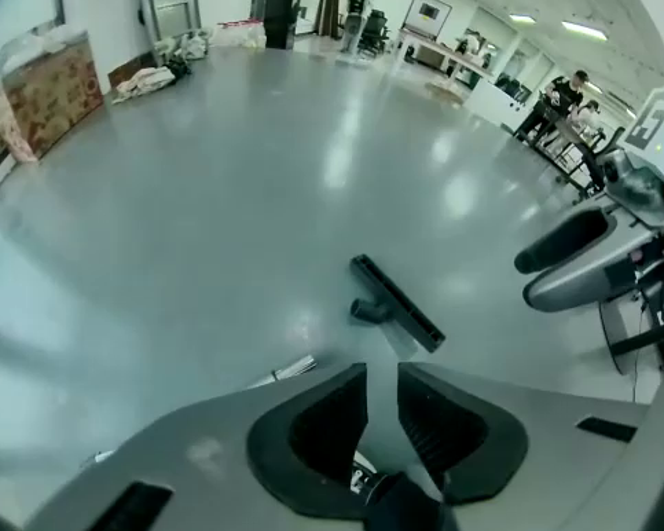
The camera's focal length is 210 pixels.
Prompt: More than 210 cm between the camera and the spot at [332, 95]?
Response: no

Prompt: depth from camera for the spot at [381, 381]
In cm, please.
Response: 36.9 cm

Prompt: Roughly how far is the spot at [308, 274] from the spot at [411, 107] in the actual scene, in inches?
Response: 54.2 in

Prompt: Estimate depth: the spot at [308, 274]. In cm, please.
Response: 46.0 cm

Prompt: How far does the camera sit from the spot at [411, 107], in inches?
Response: 44.0 in

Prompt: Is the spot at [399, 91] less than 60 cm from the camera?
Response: no

